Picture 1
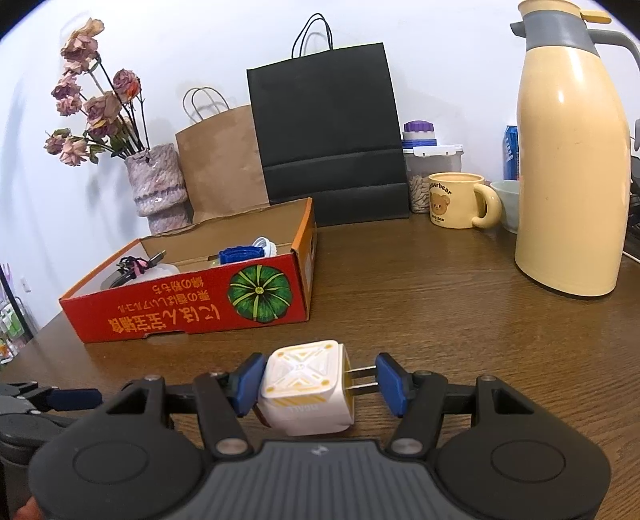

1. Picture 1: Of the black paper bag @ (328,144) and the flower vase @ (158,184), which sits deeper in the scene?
The flower vase.
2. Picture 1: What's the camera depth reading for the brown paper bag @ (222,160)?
Approximately 556 mm.
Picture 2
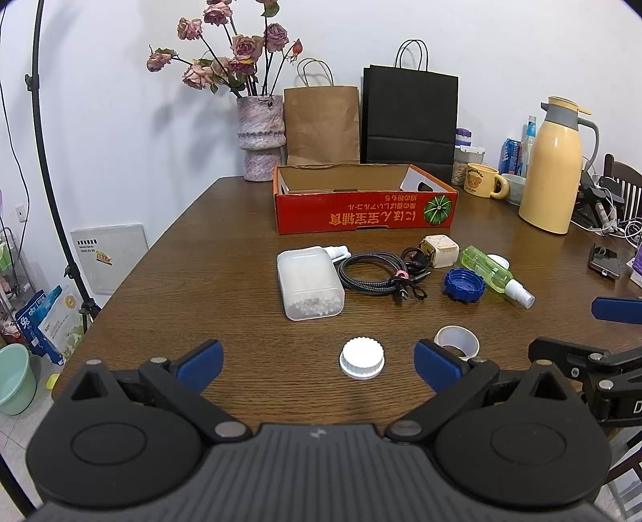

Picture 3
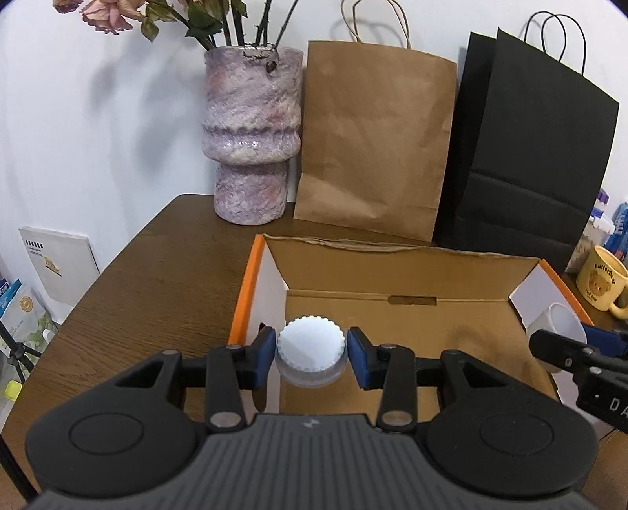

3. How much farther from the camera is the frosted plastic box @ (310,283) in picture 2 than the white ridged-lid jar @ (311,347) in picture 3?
171 mm.
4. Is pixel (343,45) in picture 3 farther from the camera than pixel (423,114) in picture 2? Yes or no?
No.
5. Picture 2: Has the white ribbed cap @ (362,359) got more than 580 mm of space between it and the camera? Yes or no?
No.
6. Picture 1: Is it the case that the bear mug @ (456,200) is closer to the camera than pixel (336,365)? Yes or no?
No.
